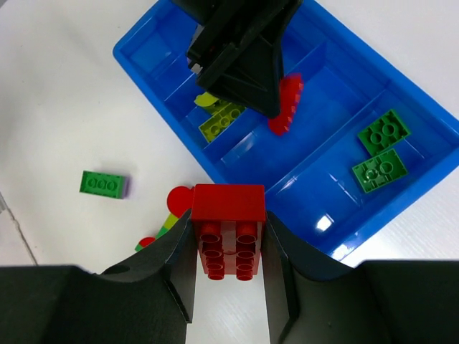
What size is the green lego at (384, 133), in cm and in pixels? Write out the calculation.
Real size ≈ 4.5 cm
Endpoints: (366, 147), (401, 120)
Size in the image = sqrt((401 - 366)^2 + (147 - 120)^2) = 44 px
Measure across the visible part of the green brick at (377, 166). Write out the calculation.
Real size ≈ 3.0 cm
Endpoints: (373, 158), (386, 183)
Size in the image = sqrt((386 - 373)^2 + (183 - 158)^2) = 28 px
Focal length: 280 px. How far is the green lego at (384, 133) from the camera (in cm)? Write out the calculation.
Distance from the camera = focal length * real size / size in the image = 280 * 4.5 / 44 = 28.6 cm
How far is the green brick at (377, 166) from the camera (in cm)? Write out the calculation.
Distance from the camera = focal length * real size / size in the image = 280 * 3.0 / 28 = 30.0 cm
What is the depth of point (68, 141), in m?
0.447
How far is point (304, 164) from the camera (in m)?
0.309
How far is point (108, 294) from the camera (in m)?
0.044
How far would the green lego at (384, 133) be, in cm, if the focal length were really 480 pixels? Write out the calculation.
Distance from the camera = focal length * real size / size in the image = 480 * 4.5 / 44 = 49.1 cm
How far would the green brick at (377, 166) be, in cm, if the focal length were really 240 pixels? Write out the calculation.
Distance from the camera = focal length * real size / size in the image = 240 * 3.0 / 28 = 25.7 cm
